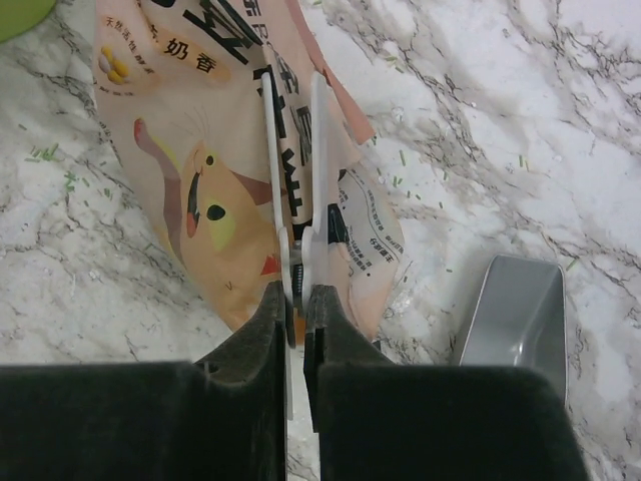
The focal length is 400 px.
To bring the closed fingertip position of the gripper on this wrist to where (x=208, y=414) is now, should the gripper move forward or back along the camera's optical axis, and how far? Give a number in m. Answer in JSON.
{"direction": "back", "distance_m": 0.113}

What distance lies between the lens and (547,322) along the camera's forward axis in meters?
0.287

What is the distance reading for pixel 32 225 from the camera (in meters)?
0.286

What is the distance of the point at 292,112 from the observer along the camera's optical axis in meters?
0.152

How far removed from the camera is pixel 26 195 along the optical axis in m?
0.285

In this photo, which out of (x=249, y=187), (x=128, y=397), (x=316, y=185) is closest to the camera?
(x=128, y=397)

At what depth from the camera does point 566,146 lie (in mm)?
309

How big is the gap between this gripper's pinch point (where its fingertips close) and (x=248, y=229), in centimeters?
4.7

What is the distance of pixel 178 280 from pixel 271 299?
0.192m

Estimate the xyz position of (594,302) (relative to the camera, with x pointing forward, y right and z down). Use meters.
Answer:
(0.310, 0.217, 0.048)

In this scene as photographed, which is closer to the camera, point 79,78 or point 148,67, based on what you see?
point 148,67

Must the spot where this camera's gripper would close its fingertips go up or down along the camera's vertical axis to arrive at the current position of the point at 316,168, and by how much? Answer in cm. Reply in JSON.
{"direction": "up", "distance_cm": 4.6}

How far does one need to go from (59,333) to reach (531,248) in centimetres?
36.3

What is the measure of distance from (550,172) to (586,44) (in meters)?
0.107

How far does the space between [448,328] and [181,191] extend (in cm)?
21.8

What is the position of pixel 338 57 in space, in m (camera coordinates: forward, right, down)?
(0.298, 0.012, -0.140)

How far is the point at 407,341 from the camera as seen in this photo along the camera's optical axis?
0.990 ft

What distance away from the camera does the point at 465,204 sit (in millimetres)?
304

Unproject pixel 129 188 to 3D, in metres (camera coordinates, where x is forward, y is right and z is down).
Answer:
(0.290, -0.142, -0.039)

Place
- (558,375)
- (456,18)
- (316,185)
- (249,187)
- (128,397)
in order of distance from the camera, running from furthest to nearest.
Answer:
(456,18), (558,375), (249,187), (316,185), (128,397)

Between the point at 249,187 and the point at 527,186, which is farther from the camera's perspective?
the point at 527,186

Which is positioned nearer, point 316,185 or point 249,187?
point 316,185

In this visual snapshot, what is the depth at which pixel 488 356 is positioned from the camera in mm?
305

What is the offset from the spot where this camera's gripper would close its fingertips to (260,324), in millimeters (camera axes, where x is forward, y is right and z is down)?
(-48, -9, 3)

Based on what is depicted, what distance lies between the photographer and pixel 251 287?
0.189m

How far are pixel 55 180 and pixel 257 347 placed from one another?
27.9 cm

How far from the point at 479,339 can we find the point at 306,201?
8.60 inches
